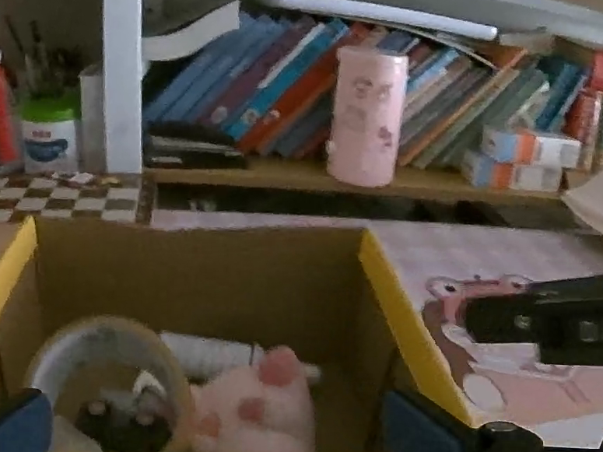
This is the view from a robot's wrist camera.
Q1. I'd like to know the width of the pink tumbler.
A1. 8.1 cm

Q2. what is distance between the pink tumbler near 370,88 and the cardboard box near 318,292
A2. 33.8 cm

